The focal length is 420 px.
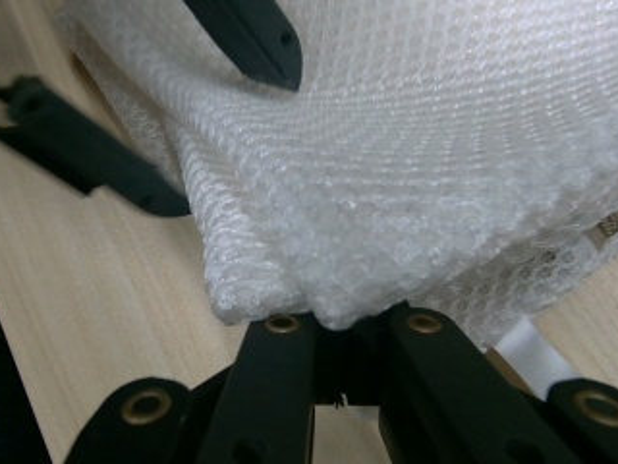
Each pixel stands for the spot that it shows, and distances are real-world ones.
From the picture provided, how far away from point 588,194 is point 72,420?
5.41 inches

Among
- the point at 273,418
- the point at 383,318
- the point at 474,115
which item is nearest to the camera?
the point at 273,418

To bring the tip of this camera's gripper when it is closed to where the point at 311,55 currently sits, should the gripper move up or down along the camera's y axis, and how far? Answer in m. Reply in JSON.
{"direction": "up", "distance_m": 0.054}

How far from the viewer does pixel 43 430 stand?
115 mm

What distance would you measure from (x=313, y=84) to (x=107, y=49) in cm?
6.4

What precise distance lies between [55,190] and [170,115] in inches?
2.00

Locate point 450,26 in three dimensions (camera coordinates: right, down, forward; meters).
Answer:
(0.036, -0.052, 0.107)

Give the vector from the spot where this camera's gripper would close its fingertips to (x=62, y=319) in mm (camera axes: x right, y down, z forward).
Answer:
(-78, 18, 8)

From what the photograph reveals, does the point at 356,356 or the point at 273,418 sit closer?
the point at 273,418

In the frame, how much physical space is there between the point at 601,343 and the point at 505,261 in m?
0.041

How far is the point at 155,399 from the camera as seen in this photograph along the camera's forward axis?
52mm

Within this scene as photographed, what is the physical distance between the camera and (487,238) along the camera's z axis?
0.254 ft

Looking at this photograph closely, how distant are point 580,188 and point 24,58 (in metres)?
0.170

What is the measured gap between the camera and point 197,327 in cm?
11.5

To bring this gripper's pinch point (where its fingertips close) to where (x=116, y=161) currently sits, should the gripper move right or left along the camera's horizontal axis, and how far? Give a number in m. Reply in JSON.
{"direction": "left", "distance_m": 0.047}

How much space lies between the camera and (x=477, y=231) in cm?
7.8

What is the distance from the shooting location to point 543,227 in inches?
3.17

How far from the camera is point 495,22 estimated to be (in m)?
0.105

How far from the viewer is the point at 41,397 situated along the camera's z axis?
0.117 metres

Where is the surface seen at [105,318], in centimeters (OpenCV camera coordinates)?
(-6.0, 2.5, 12.0)

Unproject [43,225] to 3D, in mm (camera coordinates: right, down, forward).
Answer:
(-84, -2, 128)

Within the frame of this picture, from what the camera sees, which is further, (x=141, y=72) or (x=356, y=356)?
(x=141, y=72)

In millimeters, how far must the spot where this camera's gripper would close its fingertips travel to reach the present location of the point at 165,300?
47

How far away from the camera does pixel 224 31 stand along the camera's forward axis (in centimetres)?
9.5

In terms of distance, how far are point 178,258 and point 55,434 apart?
0.060m

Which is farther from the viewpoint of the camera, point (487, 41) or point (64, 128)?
point (487, 41)

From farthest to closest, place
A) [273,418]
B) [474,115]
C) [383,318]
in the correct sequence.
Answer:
[474,115] → [383,318] → [273,418]
